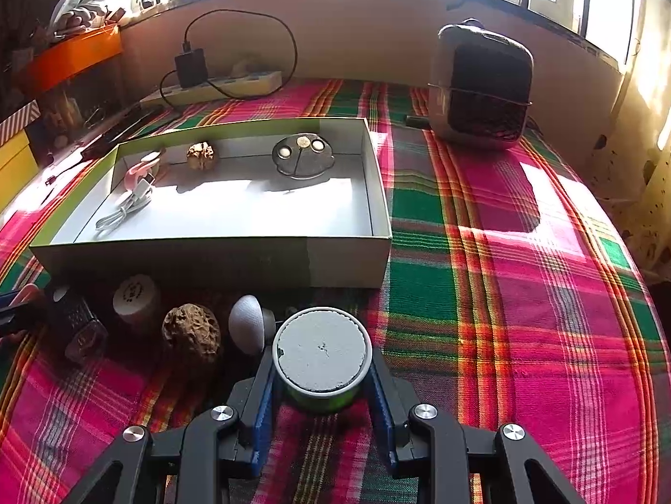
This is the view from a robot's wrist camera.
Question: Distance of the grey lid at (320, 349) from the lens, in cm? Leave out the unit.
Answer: 10.0

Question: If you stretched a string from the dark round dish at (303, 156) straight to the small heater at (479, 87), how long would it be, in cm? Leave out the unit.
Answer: 19.3

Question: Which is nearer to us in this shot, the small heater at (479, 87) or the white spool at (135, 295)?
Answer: white spool

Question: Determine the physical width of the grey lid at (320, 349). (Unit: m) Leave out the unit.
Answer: 0.034

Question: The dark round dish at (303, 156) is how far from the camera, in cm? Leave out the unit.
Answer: 21.2

